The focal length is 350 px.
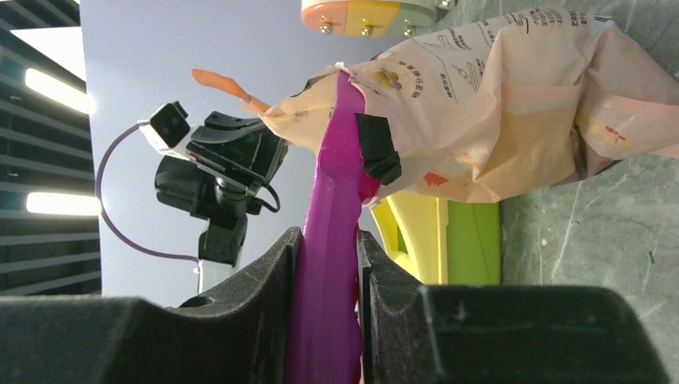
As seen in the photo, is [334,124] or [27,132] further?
[27,132]

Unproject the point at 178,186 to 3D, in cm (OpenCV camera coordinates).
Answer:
(-22.3, -0.5, 46.2)

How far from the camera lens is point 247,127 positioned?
0.382 metres

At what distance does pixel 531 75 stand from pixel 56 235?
10.044 feet

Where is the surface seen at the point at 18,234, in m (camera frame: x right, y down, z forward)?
(-2.037, 0.276, 2.137)

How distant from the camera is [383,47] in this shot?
92.9 centimetres

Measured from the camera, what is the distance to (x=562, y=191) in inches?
11.68

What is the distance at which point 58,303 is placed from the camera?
0.034 metres

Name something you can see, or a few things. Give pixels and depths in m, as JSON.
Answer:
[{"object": "handle", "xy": [328, 240], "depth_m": 0.128}]

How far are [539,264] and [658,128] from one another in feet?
0.594

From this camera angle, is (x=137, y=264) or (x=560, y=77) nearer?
(x=560, y=77)

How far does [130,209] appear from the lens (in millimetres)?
965

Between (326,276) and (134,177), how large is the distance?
3.362 feet

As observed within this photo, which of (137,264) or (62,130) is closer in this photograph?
(137,264)

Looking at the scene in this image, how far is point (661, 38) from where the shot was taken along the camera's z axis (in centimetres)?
20.6

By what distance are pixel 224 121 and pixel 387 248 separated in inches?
13.94

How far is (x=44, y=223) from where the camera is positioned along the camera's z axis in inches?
89.98

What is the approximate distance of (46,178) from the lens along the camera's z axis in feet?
7.442
